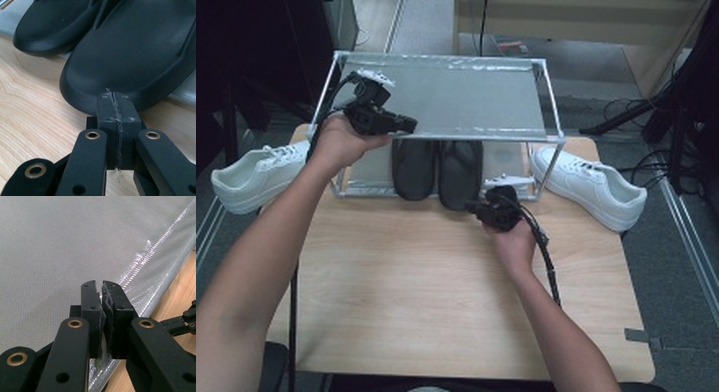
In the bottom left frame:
Prompt: Check whether the distance from the camera to the silver cover at (x=10, y=265) exceeds 100 millimeters.
Response: Yes

Prompt: What distance is the point at (x=111, y=260) from the camera at?
Response: 168 millimeters

Prompt: Looking at this photo, what's the depth of the point at (x=126, y=216)?
Response: 191 millimeters

Prompt: distance camera the point at (x=67, y=277)
Response: 153 millimeters

Prompt: 70 millimeters: is the point at (x=84, y=247) farther than that from the camera?
Response: Yes

Prompt: Let me know whether the point at (x=0, y=295) is farther from the camera than 300 millimeters.
Response: No

Prompt: Can you estimate how far the silver cover at (x=10, y=265) is from the point at (x=0, y=295)?
Response: 31 millimeters

Prompt: dist the point at (x=99, y=252) to the point at (x=67, y=277)?
Response: 41 millimeters

